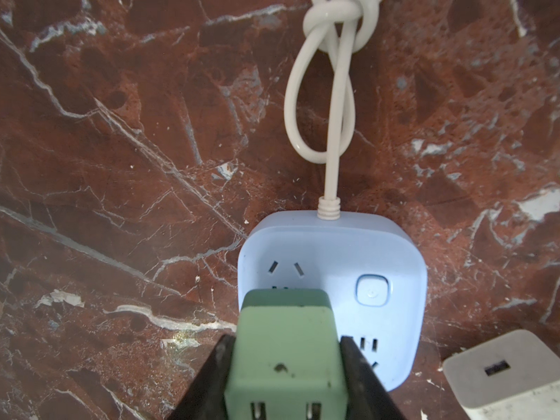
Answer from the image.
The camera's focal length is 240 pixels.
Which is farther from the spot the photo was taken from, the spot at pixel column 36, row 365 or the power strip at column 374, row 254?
spot at pixel column 36, row 365
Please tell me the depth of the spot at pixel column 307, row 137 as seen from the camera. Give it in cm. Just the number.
13.3
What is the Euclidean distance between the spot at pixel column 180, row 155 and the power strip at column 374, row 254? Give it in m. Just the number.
0.126
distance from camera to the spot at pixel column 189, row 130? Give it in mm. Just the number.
145
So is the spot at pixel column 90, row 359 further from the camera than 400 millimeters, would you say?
no
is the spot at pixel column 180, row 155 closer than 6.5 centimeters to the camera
no
